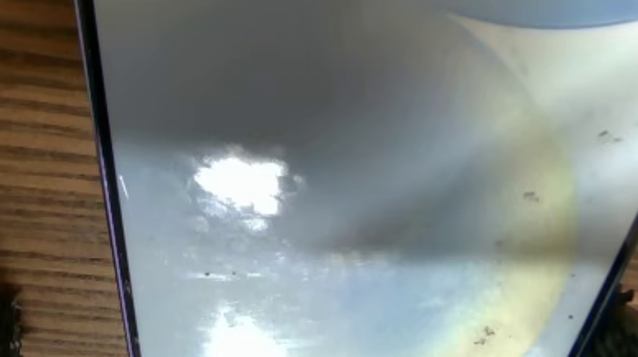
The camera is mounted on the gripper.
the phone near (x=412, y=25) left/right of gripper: right
